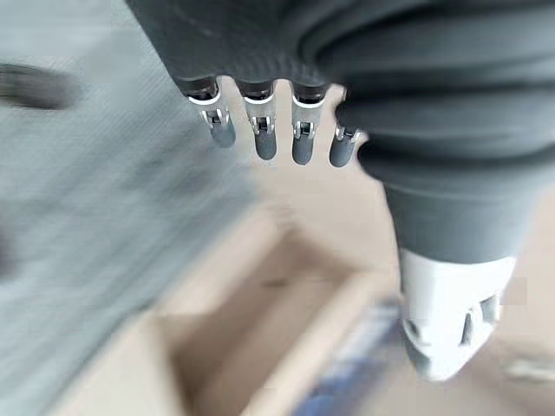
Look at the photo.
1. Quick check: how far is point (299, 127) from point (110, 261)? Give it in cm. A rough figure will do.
My estimate is 65 centimeters.
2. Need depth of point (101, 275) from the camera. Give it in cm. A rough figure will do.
Estimated at 64 centimeters.
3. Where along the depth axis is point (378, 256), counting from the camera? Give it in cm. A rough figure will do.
50 centimeters from the camera.
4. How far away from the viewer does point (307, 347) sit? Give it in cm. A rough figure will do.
I'd say 49 centimeters.
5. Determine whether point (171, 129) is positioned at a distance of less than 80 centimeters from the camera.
yes
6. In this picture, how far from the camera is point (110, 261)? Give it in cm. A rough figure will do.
Its depth is about 64 centimeters.
